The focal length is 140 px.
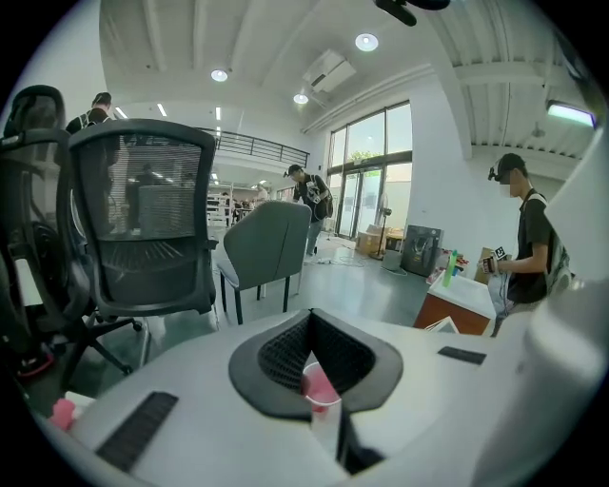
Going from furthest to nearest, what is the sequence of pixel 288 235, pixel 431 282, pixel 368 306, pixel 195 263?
1. pixel 431 282
2. pixel 368 306
3. pixel 288 235
4. pixel 195 263

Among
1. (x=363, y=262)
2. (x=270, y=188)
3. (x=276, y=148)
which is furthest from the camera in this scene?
(x=270, y=188)

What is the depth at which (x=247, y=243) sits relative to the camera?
52.8cm

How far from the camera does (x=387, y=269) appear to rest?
2301 millimetres

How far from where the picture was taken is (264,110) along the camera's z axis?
3711 millimetres

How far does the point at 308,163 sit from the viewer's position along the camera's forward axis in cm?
534.9

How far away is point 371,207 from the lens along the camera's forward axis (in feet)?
12.995

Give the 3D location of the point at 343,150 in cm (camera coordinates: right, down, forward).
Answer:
(130.2, -316.6, 450.8)

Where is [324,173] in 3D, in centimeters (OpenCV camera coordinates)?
(65.6, -244.9, 495.9)

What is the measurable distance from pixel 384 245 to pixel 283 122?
521.8 cm

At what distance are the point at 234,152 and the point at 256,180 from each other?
1242mm

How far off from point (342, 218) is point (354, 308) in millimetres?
3955

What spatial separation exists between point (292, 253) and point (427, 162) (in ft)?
11.982

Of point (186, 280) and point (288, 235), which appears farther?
point (288, 235)

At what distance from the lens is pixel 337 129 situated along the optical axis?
4.537 meters

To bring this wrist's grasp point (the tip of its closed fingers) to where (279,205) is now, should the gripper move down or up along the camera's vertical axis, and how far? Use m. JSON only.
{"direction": "up", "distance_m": 0.187}

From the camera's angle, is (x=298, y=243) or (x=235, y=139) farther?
(x=235, y=139)

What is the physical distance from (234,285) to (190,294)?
213 mm

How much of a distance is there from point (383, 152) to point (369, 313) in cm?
417.1

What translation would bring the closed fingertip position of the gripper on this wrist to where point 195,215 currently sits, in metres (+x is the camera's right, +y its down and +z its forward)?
(-0.361, -0.133, 0.281)

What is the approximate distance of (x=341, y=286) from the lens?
1.559 metres

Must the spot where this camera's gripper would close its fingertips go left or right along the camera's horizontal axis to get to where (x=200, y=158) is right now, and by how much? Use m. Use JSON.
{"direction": "left", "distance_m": 0.292}

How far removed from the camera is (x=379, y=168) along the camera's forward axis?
142.40 inches

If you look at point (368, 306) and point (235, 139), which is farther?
point (235, 139)

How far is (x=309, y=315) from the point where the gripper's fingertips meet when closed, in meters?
0.014

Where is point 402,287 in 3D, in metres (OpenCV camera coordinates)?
(1.279, 0.634, 1.660)

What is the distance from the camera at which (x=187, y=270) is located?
0.419 m
